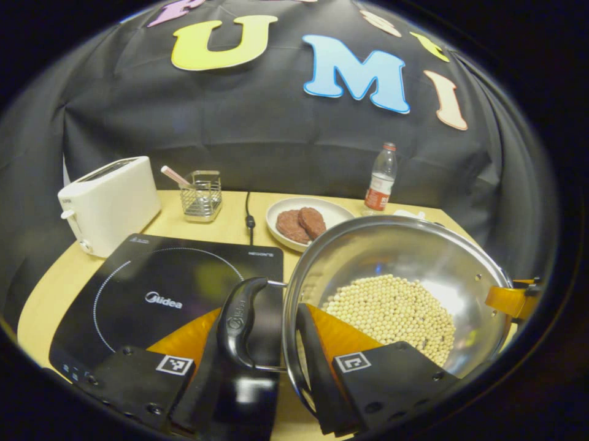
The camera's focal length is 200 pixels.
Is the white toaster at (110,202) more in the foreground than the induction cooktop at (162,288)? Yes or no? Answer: No.
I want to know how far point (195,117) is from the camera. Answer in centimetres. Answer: Around 45.3 cm.
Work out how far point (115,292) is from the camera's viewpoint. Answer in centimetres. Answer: Around 15.9 cm.
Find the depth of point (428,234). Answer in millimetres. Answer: Around 226 mm.
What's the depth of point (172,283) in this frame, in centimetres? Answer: Around 20.3 cm.
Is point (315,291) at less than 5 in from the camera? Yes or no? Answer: No.
